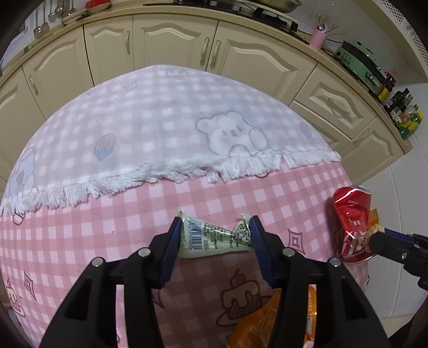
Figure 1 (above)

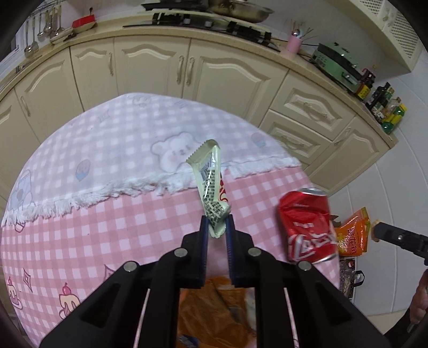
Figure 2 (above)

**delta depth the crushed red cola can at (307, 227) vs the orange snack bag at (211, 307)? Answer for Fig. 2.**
about 6.6 cm

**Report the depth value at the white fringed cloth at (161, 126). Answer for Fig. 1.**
about 16.9 cm

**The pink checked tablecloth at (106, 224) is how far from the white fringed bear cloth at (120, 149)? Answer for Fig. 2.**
about 10.6 cm

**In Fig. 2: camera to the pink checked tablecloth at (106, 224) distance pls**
about 15.1 cm

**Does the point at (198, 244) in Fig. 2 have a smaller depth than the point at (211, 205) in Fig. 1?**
yes

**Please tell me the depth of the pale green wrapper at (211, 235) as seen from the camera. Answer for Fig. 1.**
about 12.5 cm

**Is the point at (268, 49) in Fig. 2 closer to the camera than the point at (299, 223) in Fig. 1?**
no

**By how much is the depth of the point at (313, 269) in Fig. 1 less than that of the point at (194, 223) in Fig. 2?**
11.3 cm

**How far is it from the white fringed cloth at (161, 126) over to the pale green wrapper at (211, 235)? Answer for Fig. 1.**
about 12.5 cm

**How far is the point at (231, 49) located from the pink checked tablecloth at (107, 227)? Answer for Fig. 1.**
about 68.9 cm

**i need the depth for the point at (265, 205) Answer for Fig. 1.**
about 15.6 cm

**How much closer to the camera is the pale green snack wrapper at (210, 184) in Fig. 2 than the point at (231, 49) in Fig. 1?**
37.3 cm

